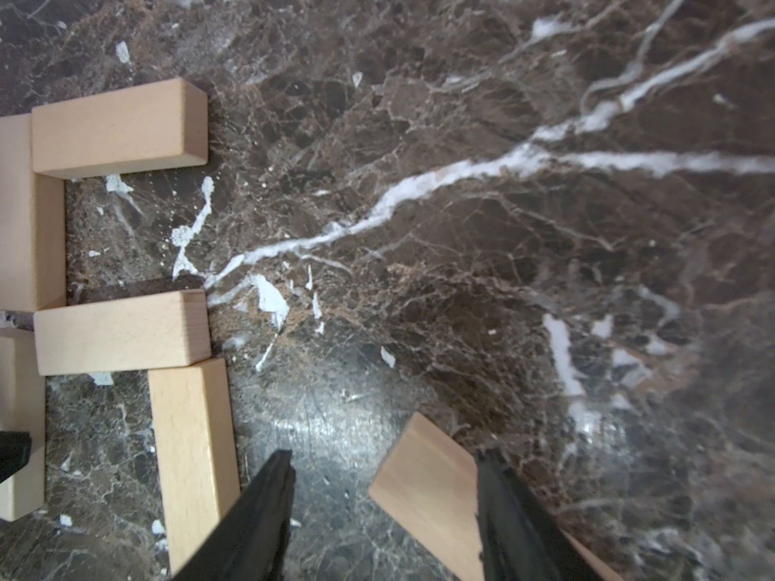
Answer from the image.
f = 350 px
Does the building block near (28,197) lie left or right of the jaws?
For the building block near (28,197), it's left.

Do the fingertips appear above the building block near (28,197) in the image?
No.

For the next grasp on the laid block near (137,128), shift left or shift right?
I'm going with left.

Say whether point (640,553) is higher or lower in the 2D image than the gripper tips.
In the 2D image, point (640,553) appears lower than the gripper tips.

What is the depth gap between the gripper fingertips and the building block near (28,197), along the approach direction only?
9.8 centimetres in the pointing direction.

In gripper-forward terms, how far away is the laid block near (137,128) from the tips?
Estimated 9.1 centimetres.

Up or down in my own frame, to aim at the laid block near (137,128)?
Up, in its own frame.

